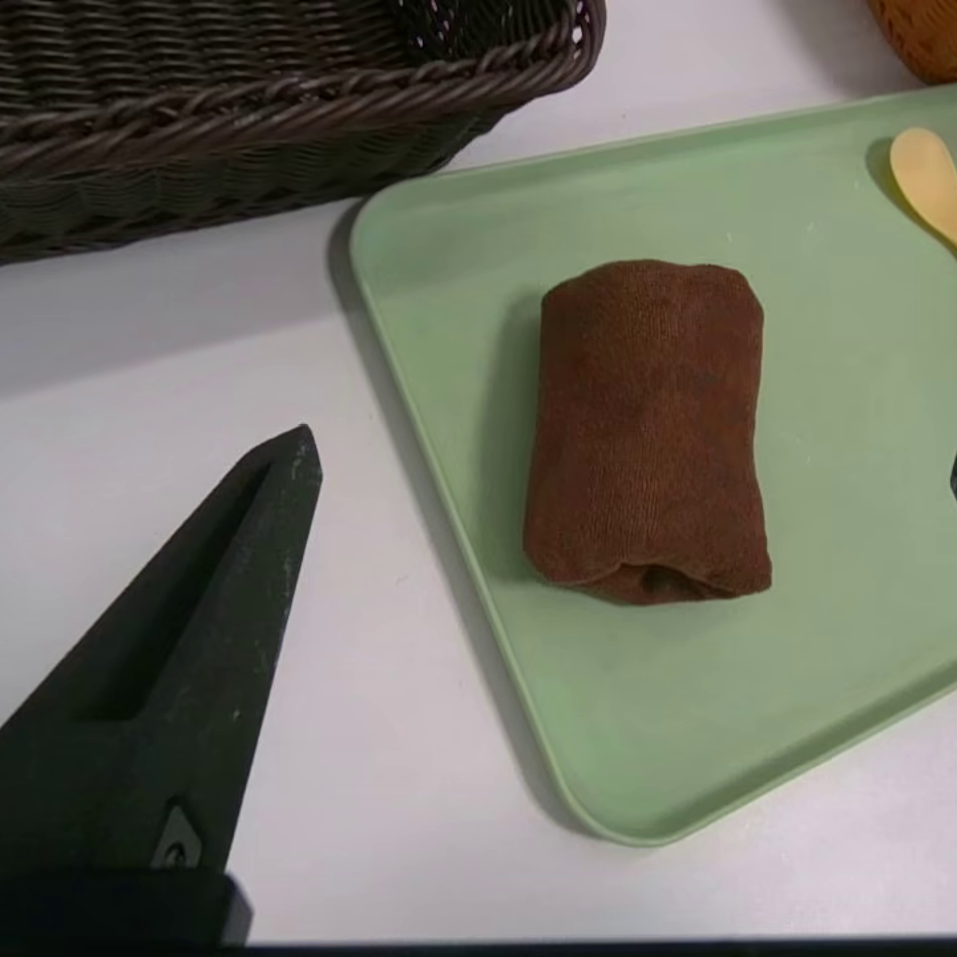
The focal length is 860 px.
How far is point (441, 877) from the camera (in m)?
0.277
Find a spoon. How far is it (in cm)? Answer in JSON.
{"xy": [925, 174], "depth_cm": 42.8}
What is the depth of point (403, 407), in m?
0.325
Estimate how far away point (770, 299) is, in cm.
38.6
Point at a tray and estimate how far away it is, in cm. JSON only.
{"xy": [689, 699], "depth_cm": 31.5}
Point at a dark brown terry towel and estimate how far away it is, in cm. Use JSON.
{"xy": [642, 536], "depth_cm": 27.5}
